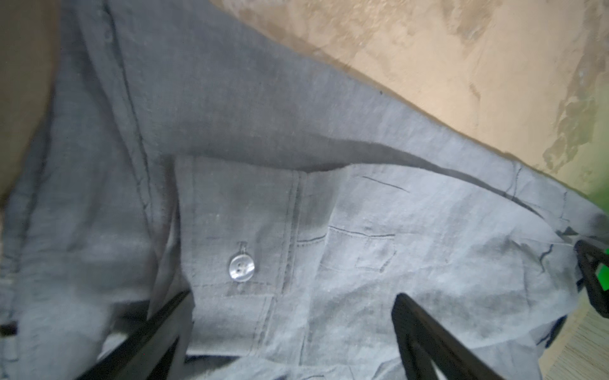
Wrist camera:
Operator: The point at (490,205) vs the point at (255,68), which is nearer the lens?
Robot: The point at (255,68).
Operator: The point at (504,334) vs the point at (379,234), which is nearer the lens?
Robot: The point at (379,234).
Operator: The point at (100,184) vs the point at (378,339), which is nearer the lens?
Robot: The point at (100,184).
Operator: Say whether the point at (147,106) is located less than 60 mm from the camera that shot this. Reply YES or NO.
Robot: NO.
Operator: Tell me the distance between the point at (255,68) and the point at (504,334). [millimeters]
Robot: 339 mm.
